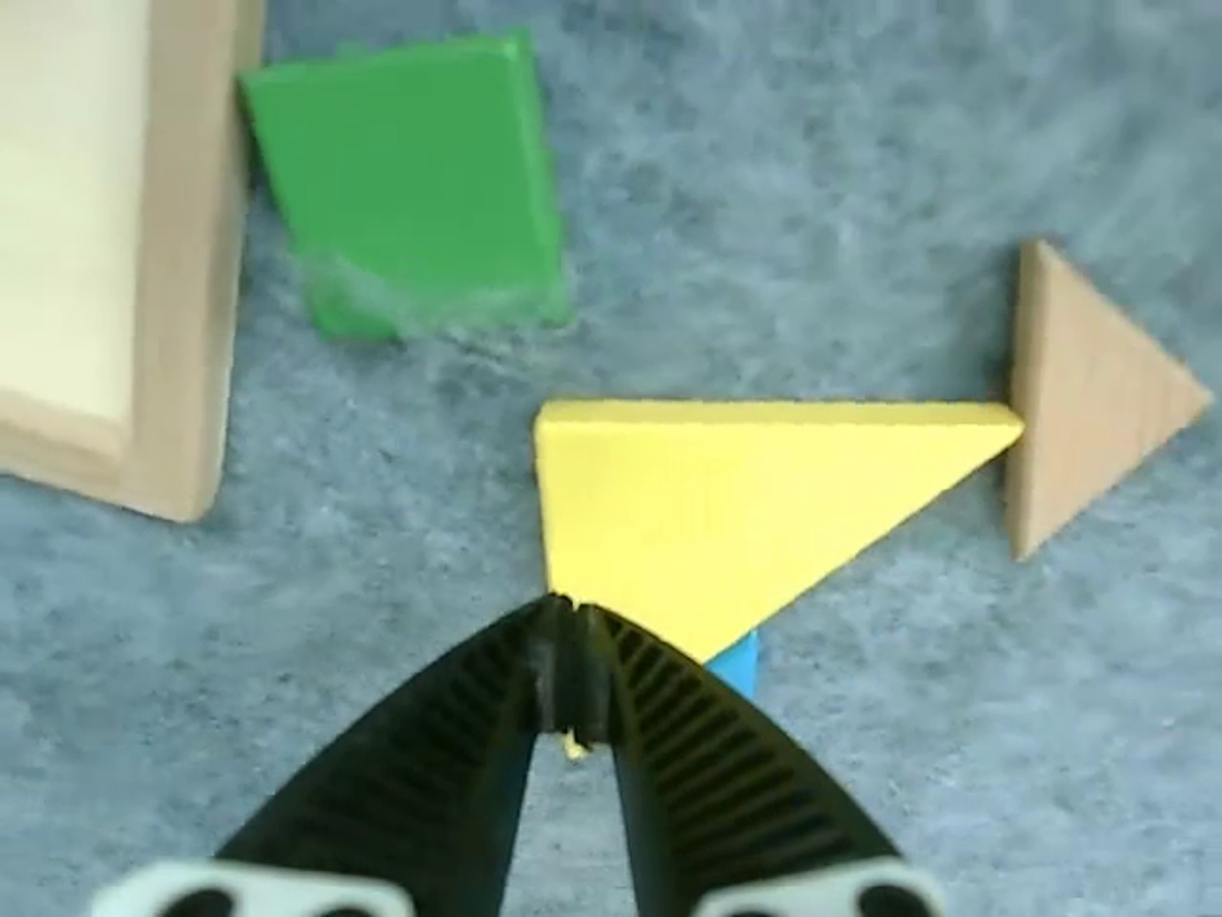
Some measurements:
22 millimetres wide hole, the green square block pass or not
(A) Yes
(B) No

(B) No

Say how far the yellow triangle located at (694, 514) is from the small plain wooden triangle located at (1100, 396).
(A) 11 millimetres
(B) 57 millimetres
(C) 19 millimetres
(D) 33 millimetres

(B) 57 millimetres

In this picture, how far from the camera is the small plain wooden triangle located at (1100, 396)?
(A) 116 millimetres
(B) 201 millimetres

(A) 116 millimetres

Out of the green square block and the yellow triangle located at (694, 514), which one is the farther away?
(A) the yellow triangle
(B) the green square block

(A) the yellow triangle

